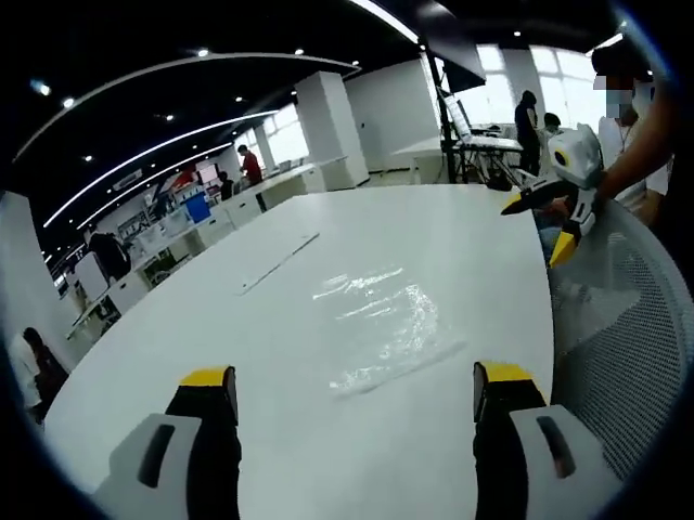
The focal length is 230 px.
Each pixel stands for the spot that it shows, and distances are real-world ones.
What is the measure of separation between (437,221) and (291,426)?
0.543 metres

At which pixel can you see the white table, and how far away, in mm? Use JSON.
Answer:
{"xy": [271, 358], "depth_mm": 310}

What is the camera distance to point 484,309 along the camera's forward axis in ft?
0.934

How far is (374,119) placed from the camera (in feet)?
14.728

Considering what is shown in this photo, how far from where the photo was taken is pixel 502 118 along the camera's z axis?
3.178 metres

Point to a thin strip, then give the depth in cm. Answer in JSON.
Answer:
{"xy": [277, 263], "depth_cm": 58.8}

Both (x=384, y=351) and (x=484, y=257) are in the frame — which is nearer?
(x=384, y=351)

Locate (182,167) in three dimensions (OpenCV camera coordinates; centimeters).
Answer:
(-493.5, -269.7, 488.7)

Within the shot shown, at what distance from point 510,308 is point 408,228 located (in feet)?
1.131

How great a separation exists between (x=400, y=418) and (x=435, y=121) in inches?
197.37

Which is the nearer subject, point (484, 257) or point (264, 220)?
point (484, 257)

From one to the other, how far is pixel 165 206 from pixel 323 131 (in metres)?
4.030

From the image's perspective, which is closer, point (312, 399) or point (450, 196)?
point (312, 399)

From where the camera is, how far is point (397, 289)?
37.8cm

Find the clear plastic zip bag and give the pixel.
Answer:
(386, 325)

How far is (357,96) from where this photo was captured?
4355mm

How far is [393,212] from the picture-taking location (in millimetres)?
682

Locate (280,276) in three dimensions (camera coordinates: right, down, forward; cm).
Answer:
(-17.1, 3.9, 52.1)

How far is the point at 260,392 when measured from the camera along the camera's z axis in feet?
0.840

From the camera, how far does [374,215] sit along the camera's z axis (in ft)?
2.332
